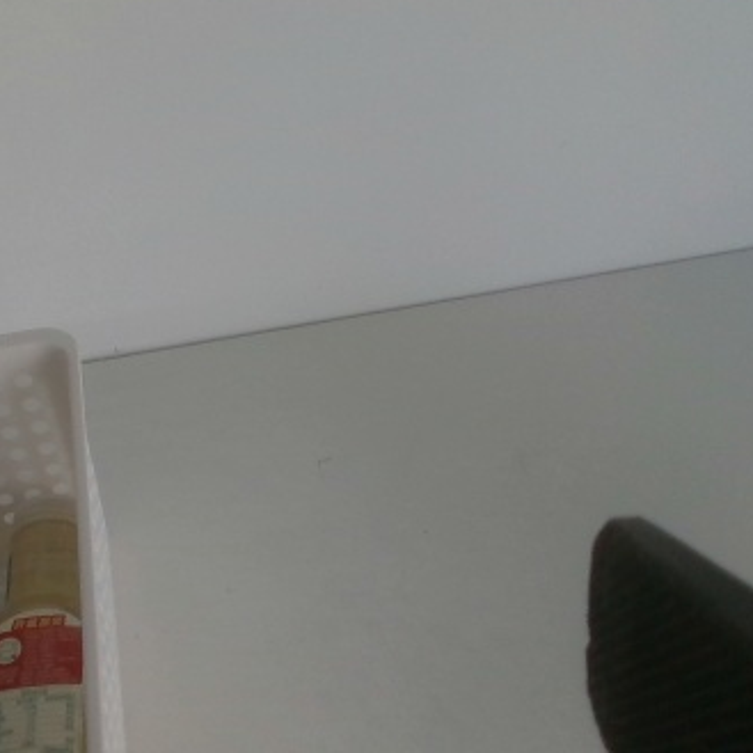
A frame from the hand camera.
- fingertips → the bottle near column 30, row 648: 37.8 centimetres
